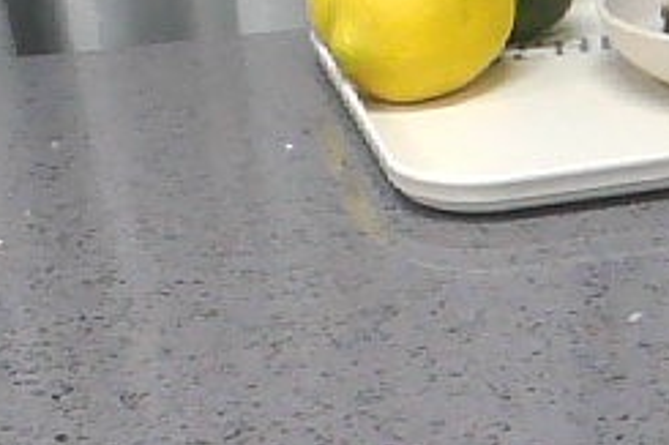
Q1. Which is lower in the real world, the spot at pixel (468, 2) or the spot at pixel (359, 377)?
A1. It's the spot at pixel (359, 377).

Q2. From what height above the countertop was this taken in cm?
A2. It's 15.0 cm up.

